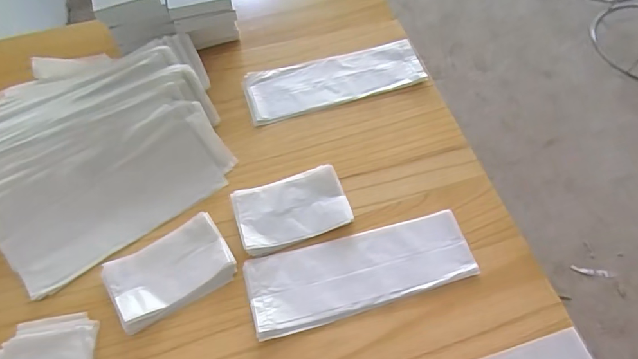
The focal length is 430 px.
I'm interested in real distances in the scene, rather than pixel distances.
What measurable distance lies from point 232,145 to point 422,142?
0.806ft

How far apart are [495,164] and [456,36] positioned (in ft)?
1.460

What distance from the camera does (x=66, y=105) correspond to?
51.5 cm

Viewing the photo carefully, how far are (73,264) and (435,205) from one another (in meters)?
0.424

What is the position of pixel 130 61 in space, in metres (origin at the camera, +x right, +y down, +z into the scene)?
(-0.238, -0.149, 0.548)

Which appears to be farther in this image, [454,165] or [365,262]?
[454,165]

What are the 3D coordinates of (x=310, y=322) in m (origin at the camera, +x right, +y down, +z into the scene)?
(-0.009, 0.148, 0.451)

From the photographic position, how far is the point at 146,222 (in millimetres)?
523

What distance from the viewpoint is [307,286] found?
1.546 ft

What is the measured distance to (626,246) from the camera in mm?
951

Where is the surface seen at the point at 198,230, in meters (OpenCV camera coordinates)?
(-0.139, 0.058, 0.498)

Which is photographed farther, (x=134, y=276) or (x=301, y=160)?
(x=301, y=160)

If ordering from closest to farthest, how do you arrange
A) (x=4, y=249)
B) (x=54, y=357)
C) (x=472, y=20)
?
(x=54, y=357) < (x=4, y=249) < (x=472, y=20)

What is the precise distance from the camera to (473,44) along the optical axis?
4.161ft

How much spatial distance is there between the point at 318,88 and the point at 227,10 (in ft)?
0.537

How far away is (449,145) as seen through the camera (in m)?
0.547

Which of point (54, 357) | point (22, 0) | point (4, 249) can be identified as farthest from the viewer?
point (22, 0)

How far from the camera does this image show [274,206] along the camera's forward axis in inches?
19.95

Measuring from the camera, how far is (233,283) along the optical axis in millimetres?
478

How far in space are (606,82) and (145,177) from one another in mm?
1186

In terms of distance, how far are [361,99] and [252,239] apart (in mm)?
252

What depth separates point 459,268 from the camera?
0.471m

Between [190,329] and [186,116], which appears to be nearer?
[190,329]
